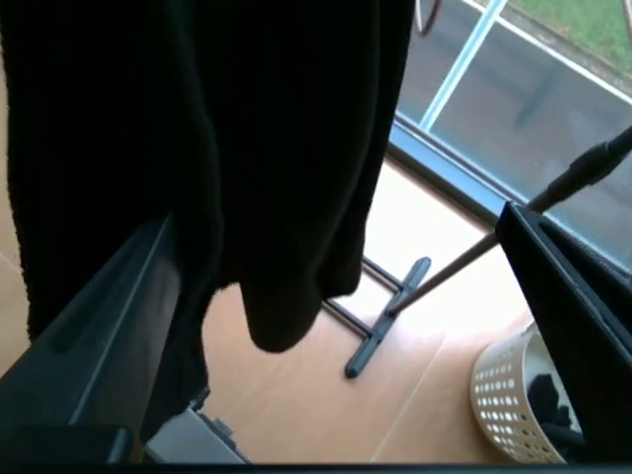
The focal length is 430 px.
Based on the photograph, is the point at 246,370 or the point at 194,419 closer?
the point at 194,419

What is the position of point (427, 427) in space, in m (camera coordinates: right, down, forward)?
(0.291, 0.501, 1.106)

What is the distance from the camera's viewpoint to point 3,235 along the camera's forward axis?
1123 mm

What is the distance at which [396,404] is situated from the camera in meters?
1.11

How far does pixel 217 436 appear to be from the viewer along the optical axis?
798 mm

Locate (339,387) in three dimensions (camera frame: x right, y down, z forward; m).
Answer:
(0.060, 0.398, 1.112)

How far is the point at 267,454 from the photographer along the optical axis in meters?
1.04

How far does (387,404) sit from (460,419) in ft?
0.66

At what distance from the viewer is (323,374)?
1.12 m

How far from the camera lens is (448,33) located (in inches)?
41.25

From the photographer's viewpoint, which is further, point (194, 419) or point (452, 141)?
point (452, 141)

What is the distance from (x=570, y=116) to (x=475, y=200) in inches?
14.40

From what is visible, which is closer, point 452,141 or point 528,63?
point 528,63

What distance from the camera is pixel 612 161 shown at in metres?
0.41

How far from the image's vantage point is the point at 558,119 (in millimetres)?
1035

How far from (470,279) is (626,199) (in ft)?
1.46

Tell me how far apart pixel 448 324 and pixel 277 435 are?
0.55 meters

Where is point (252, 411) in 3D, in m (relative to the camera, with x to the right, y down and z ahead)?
(-0.163, 0.444, 1.069)

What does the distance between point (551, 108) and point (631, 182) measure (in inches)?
10.80

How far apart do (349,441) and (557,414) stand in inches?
22.29

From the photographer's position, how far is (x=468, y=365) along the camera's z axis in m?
1.17
